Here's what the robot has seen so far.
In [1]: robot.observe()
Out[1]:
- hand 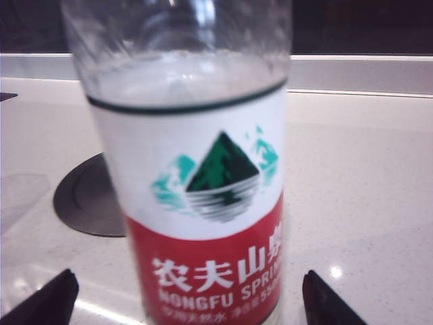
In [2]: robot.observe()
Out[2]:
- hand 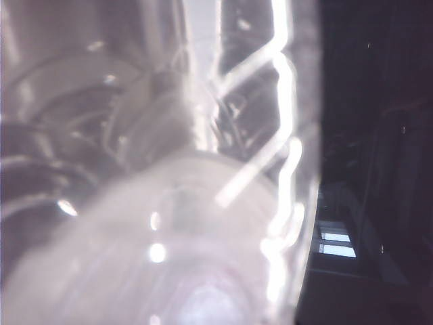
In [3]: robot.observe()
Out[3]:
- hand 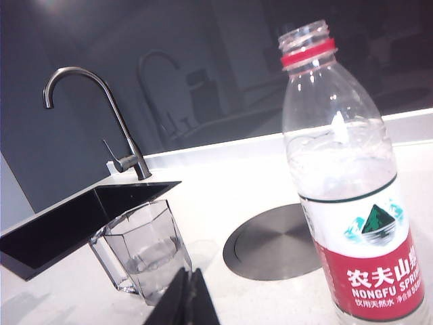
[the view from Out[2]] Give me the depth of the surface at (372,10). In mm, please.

407

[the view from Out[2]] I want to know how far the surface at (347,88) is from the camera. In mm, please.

438

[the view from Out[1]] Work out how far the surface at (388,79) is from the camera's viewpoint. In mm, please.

459

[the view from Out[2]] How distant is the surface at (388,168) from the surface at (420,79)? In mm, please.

130

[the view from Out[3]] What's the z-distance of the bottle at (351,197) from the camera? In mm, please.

181

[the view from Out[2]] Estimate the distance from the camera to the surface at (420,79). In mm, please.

412

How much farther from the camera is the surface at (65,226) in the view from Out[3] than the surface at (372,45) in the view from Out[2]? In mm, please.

411

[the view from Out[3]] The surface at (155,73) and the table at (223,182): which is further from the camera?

surface at (155,73)

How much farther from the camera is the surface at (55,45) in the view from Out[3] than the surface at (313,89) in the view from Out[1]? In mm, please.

601

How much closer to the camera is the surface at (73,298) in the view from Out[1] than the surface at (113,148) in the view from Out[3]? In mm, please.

1048

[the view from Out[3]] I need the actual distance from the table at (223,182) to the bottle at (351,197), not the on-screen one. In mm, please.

516

